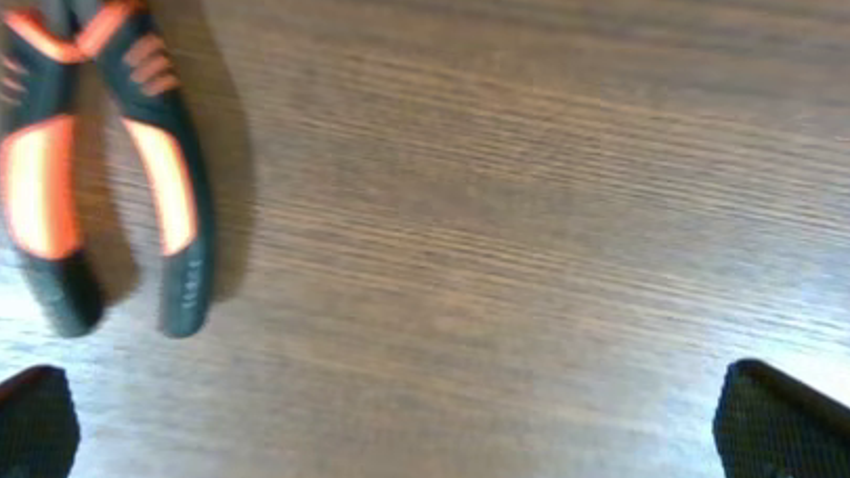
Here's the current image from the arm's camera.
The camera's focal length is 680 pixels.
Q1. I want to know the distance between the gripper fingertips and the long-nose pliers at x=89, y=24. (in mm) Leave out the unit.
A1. 122

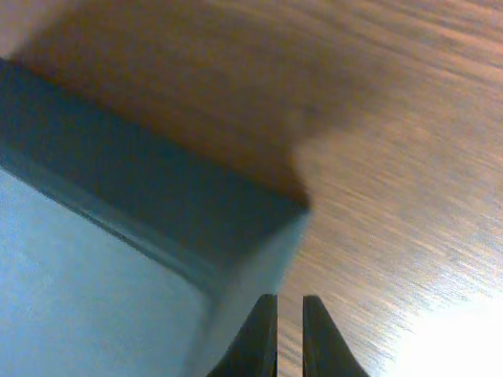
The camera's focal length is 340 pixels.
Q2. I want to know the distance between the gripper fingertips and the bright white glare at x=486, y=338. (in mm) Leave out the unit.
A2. 97

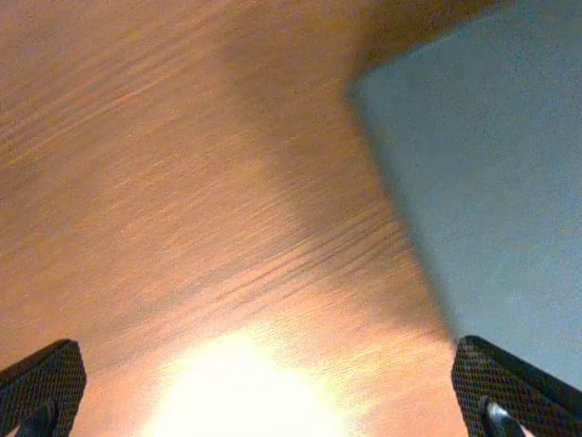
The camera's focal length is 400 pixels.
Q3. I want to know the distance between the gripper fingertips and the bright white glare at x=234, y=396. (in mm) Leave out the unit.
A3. 233

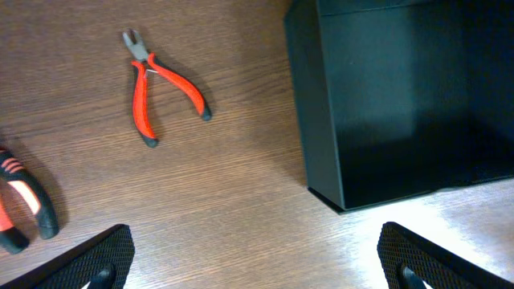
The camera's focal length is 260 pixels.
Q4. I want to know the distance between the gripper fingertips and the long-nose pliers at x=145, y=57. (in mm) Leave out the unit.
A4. 215

